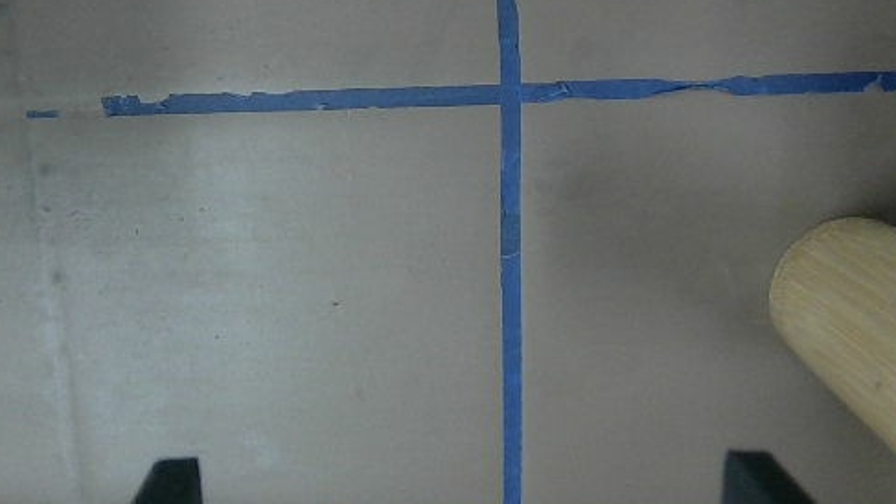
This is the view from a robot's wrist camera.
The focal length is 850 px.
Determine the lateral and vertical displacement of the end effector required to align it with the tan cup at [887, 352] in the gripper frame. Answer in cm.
Right by 17.7 centimetres / down by 2.9 centimetres.
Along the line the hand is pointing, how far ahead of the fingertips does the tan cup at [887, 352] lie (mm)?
164 millimetres.
